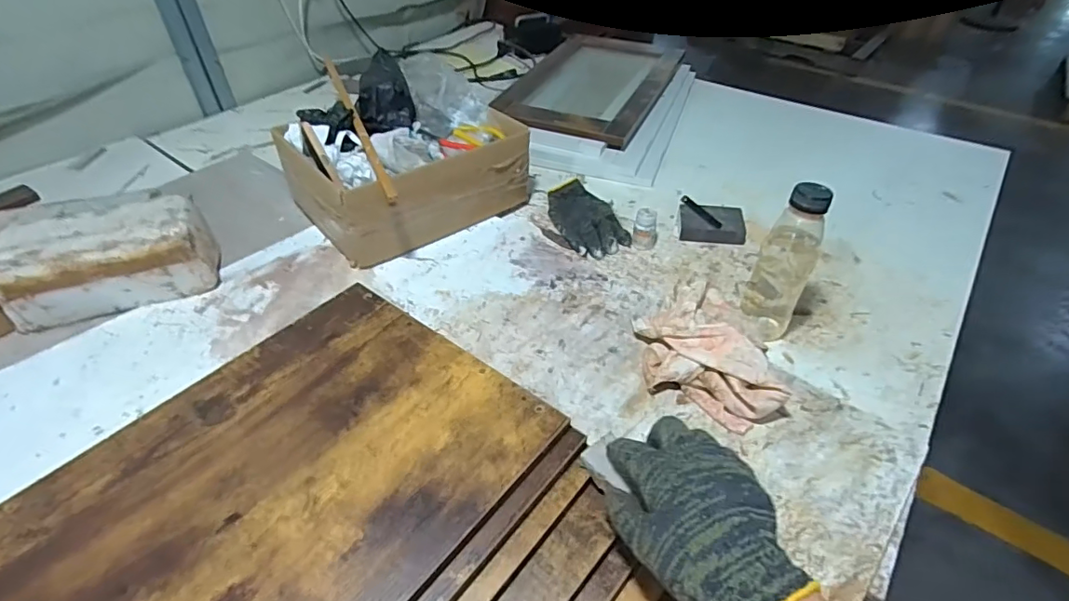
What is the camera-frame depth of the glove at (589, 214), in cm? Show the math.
Edge pixels: (562, 184), (610, 254)
Actual size across the line of sight: about 13.8 cm
Apparent size = sqrt((610 - 562)^2 + (254 - 184)^2) = 85 px
Focal length: about 540 px
Depth = focal length * actual size / apparent size = 540 * 13.8 / 85 = 87.7 cm
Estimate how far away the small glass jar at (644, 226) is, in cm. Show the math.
Edge pixels: (644, 207), (644, 249)
Actual size across the line of sight: about 6.4 cm
Apparent size = 249 - 207 = 42 px
Depth = focal length * actual size / apparent size = 540 * 6.4 / 42 = 82.3 cm
